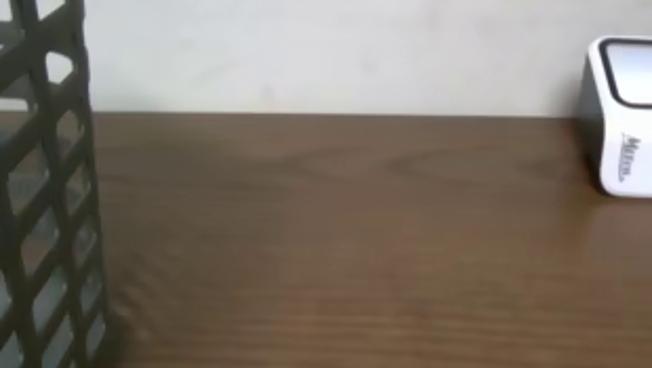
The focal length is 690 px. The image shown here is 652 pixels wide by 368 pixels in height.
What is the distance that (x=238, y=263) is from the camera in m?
0.417

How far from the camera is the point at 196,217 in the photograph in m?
0.464

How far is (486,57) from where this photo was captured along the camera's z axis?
0.589m

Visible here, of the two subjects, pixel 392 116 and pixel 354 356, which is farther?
pixel 392 116

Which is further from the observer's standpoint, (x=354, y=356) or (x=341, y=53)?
(x=341, y=53)

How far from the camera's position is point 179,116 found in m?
0.612

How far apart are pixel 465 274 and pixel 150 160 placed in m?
0.263

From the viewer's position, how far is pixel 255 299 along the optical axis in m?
0.388

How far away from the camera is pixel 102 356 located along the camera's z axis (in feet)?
1.151

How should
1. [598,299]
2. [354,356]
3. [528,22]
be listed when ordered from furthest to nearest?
[528,22]
[598,299]
[354,356]

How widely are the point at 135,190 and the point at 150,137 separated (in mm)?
87

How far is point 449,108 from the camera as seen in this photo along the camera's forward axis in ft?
2.011

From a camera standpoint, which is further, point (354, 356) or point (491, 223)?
point (491, 223)

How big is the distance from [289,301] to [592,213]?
226 millimetres

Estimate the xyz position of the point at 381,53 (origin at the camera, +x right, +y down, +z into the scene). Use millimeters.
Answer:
(50, -111, 593)

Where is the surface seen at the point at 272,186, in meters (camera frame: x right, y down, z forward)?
(-0.036, 0.002, 0.501)

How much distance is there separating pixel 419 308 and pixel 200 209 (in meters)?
0.175

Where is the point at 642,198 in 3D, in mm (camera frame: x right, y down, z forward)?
(235, 10, 479)

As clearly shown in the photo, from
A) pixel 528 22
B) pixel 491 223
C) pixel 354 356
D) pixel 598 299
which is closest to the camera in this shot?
pixel 354 356

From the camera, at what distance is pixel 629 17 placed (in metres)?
0.568

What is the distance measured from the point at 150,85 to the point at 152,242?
0.215 meters

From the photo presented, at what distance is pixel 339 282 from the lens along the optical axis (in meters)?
0.400

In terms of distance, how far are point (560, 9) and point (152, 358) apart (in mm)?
429
